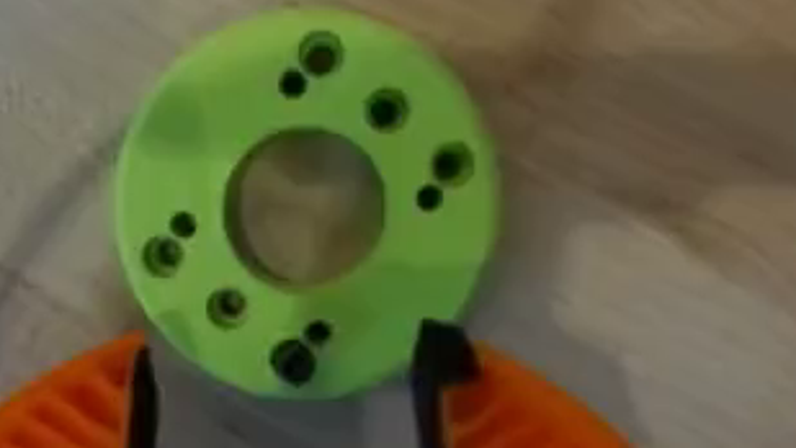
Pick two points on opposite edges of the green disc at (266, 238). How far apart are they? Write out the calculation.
Real span ~ 8.7 cm
Endpoints: (168, 337), (441, 64)
Span in the image = sqrt((441 - 168)**2 + (337 - 64)**2) = 386 px
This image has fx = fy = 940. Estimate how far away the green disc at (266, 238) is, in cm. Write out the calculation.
Depth = focal length * real span / span in the image = 940 * 8.7 / 386 = 21.2 cm
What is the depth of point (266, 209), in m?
0.23
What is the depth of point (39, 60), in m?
0.23
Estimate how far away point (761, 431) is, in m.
0.24
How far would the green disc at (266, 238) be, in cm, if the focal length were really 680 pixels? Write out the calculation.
Depth = focal length * real span / span in the image = 680 * 8.7 / 386 = 15.3 cm
